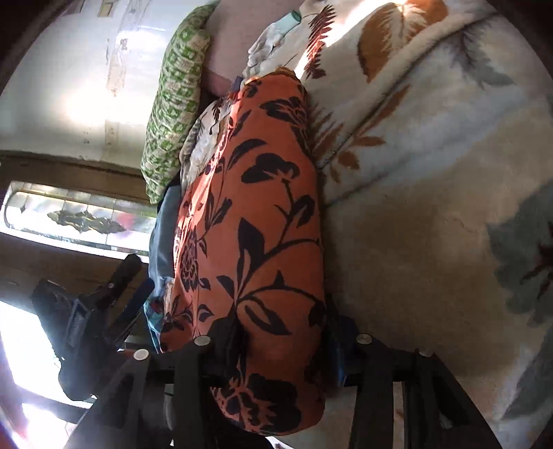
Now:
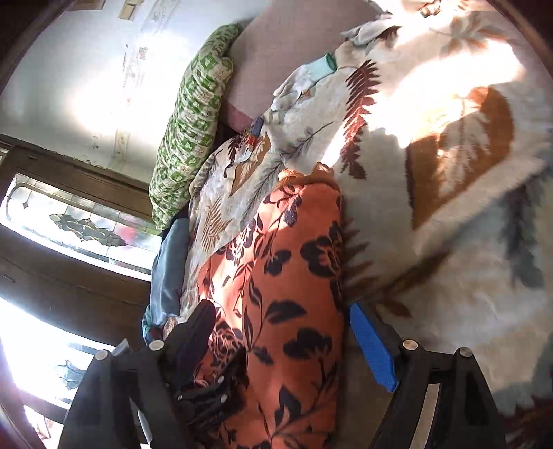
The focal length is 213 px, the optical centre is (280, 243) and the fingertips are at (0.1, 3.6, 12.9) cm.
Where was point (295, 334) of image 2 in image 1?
[254, 161]
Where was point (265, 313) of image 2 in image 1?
[226, 167]
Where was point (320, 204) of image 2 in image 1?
[279, 84]
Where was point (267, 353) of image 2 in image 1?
[226, 201]
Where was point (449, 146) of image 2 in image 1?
[392, 32]
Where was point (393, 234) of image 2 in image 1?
[352, 94]
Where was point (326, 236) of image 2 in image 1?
[285, 100]
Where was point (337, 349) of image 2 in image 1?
[309, 183]
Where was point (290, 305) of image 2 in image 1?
[249, 141]
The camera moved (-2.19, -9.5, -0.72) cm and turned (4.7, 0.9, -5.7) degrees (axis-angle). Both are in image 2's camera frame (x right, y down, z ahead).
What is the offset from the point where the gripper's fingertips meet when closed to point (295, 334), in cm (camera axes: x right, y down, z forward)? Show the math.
In image 1: (254, 161)
Lens distortion: small
Corrected for the turn = (254, 161) rotated by (-4.7, -0.9, 5.7) degrees = (259, 178)
Parallax in y = 178 − 334 = -156 px
Pixels from centre = 178 − 243 = -65 px
Depth = (focal length × move down − pixels from centre × move ahead) ÷ parallax = (213 × (-9.5) − (-65) × (-0.72)) ÷ (-156) = (-2023.5 − 46.8) ÷ (-156) = -2070.3 ÷ (-156) = 13.3 cm
Right of the camera ≈ 1.0 cm
Down from the camera ≈ 6.1 cm
Offset = (right, down, depth) − fingertips = (1.0, 6.1, 13.3) − (0.1, 3.6, 12.9) = (0.9, 2.5, 0.4) cm
Would the fingertips close on that exact spot? no
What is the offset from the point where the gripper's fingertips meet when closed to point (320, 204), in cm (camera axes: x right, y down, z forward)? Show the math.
In image 1: (279, 84)
Lens distortion: too large to triangulate
Depth by eye ≈ 17.1 cm
Right of the camera = (x − centre x) × depth ÷ focal length = (320 − 280) × 17.1 ÷ 213 = 3.2 cm
Down from the camera = (y − centre y) × depth ÷ focal length = (204 − 243) × 17.1 ÷ 213 = -3.1 cm
Offset = (right, down, depth) − fingertips = (3.2, -3.1, 17.1) − (0.1, 3.6, 12.9) = (3.1, -6.7, 4.2) cm
Would the fingertips close on that exact spot? no
